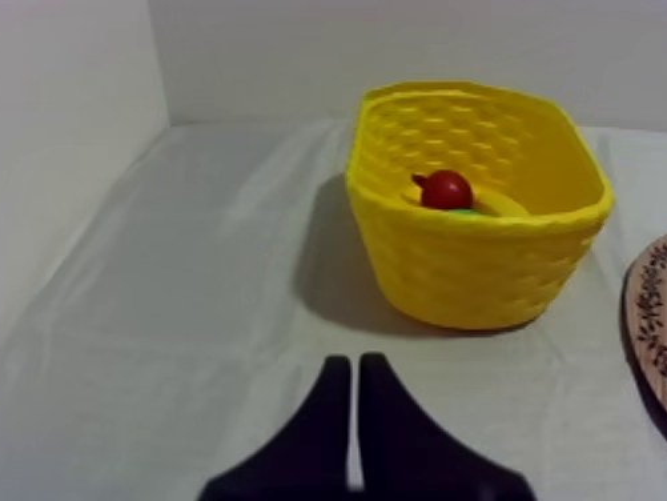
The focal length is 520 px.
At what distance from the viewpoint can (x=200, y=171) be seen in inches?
24.37

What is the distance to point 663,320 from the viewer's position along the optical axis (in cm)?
35.4

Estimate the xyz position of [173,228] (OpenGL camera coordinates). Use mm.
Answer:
(-167, 23, -523)

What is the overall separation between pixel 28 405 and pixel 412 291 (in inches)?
12.41

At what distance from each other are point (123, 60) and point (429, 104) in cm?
39.0

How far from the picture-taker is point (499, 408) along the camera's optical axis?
31.1 centimetres

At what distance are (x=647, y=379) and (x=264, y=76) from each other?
0.604m

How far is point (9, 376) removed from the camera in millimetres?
374

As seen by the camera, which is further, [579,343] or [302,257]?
[302,257]

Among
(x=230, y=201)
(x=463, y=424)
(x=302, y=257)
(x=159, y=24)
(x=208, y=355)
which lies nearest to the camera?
(x=463, y=424)

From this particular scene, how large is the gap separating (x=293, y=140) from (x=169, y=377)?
0.379 m

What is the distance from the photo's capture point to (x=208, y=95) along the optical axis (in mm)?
722

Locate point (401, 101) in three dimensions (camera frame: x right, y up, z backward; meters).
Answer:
(0.067, 0.147, -0.492)

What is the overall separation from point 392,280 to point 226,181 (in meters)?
0.295

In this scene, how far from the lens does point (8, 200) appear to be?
412 mm

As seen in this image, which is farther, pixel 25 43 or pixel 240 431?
pixel 25 43

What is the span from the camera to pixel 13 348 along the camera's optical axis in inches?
15.70

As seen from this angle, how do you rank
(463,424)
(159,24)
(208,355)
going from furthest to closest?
(159,24)
(208,355)
(463,424)

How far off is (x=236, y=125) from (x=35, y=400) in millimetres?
483

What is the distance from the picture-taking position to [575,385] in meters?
0.325

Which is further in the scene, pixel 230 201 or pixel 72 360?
pixel 230 201

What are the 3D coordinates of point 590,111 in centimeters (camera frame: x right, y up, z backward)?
(36.0, 19.6, -64.0)

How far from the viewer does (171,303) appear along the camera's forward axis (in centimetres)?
43.1
